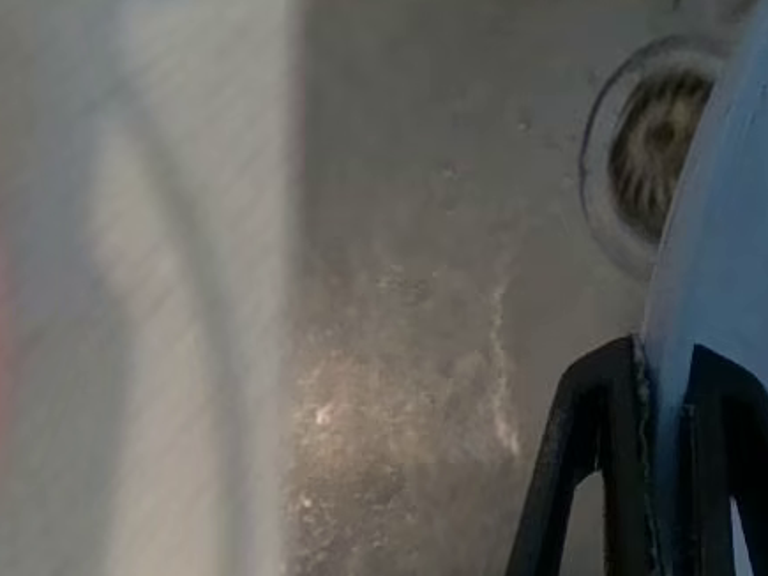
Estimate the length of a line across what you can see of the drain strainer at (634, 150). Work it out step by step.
Real size: about 10.8 cm
Edge pixels: (602, 245), (673, 38)
Size in pixels = sqrt((673 - 602)^2 + (245 - 38)^2) = 219 px
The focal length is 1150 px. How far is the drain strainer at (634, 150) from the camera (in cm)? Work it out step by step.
Depth = focal length * real size / size in pixels = 1150 * 10.8 / 219 = 56.7 cm
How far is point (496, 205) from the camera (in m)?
0.549
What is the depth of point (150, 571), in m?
0.293
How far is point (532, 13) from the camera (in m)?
0.535
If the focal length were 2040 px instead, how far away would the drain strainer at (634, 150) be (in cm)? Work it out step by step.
Depth = focal length * real size / size in pixels = 2040 * 10.8 / 219 = 100.6 cm
